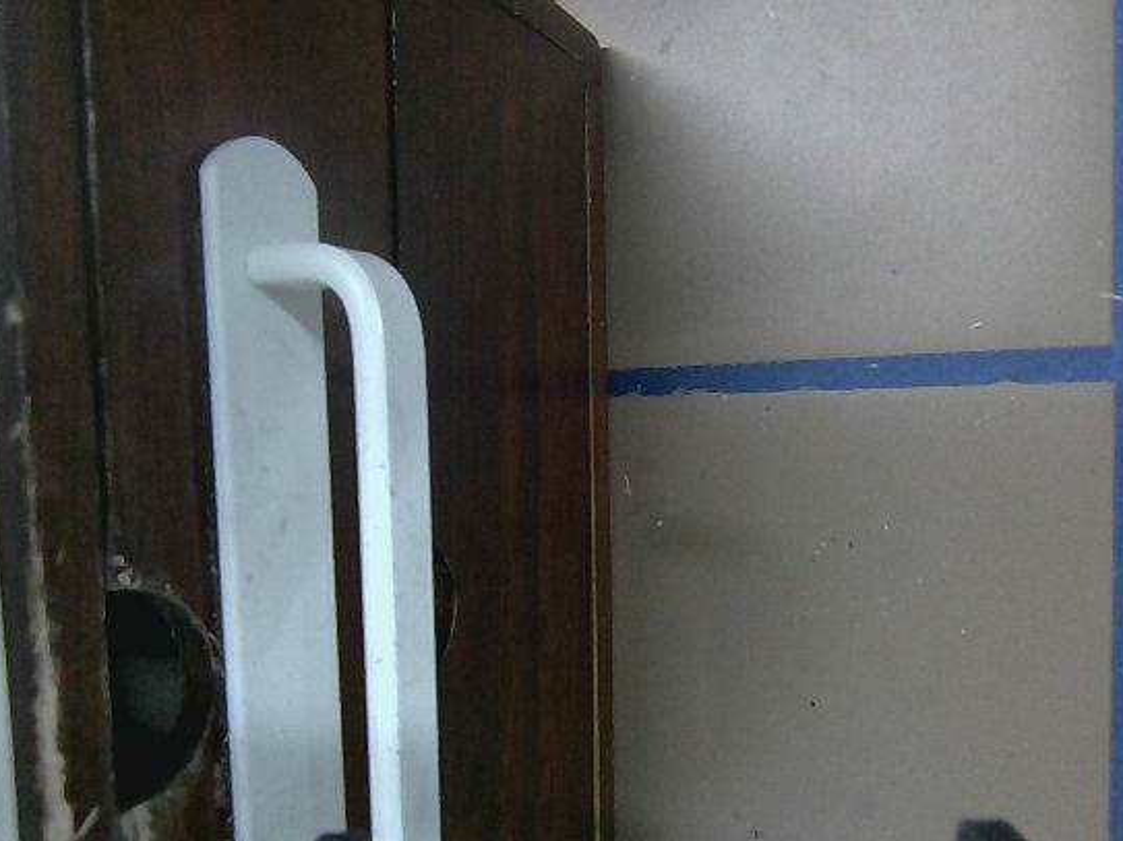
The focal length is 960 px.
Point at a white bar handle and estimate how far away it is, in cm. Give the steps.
Location: (265, 259)
Endpoints: (221, 570), (430, 560)
Apparent size = sqrt((430 - 221)**2 + (570 - 560)**2) = 209 px
True size ~ 3.9 cm
Depth = focal length * true size / apparent size = 960 * 3.9 / 209 = 17.9 cm
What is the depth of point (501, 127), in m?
0.267
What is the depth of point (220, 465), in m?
0.177
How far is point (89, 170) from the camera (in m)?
0.156
